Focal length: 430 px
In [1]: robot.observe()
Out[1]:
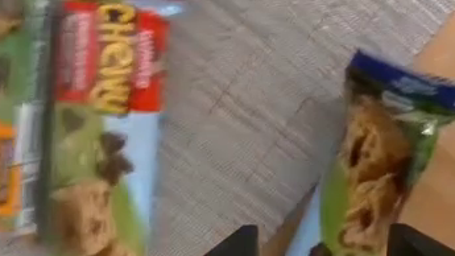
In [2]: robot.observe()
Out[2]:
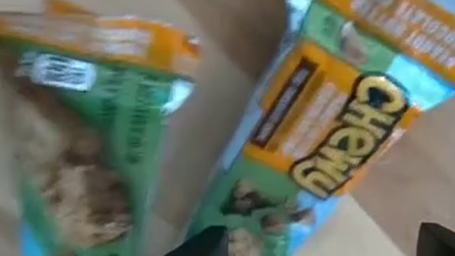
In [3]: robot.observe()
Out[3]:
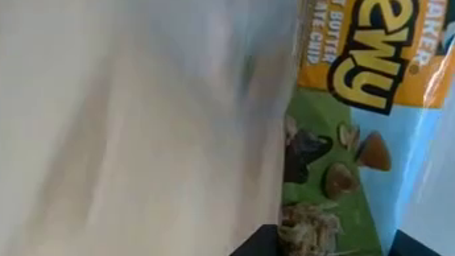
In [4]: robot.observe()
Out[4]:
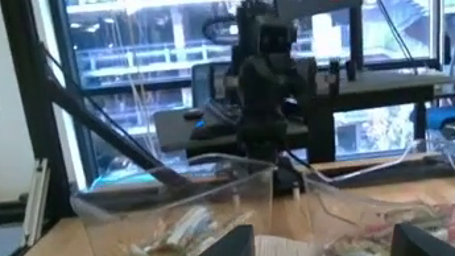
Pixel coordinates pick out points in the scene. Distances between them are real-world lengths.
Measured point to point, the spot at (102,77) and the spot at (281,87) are 343cm apart.
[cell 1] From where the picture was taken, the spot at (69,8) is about 14cm away.
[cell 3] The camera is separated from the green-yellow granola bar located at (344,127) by 8cm.
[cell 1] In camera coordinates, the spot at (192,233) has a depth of 16cm.
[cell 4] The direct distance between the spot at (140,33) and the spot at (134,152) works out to 316cm.
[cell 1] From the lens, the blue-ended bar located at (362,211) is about 13cm away.
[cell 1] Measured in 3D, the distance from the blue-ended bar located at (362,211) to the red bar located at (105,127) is 8cm.
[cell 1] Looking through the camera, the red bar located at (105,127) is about 14cm away.
